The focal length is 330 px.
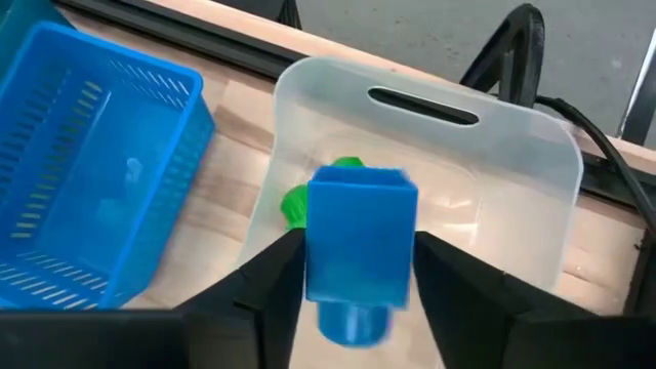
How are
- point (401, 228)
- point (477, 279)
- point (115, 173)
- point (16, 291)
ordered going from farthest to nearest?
1. point (115, 173)
2. point (16, 291)
3. point (401, 228)
4. point (477, 279)

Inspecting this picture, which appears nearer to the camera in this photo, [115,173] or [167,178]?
[167,178]

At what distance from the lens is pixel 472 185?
0.718 ft

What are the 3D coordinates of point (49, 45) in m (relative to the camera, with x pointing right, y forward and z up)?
(-0.170, 0.201, 0.086)

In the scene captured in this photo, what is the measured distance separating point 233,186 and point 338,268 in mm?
158

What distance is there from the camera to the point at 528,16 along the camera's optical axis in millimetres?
191

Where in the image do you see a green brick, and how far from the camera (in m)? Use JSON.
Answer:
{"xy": [295, 201], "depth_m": 0.197}

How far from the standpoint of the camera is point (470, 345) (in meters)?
0.071

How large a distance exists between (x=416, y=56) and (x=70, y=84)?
1.101 metres

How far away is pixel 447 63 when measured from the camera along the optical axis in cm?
112.8

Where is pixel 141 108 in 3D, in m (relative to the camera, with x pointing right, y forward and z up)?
(-0.137, 0.243, 0.058)

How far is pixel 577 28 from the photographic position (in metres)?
1.115

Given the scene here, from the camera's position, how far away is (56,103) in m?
0.214

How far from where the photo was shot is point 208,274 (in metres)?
0.227

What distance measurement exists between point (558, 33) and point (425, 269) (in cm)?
138.0

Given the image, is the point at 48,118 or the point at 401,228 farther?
the point at 48,118

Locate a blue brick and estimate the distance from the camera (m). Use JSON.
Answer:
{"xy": [361, 231], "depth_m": 0.094}

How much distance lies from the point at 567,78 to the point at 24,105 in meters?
1.357

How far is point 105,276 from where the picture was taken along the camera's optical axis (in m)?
0.222
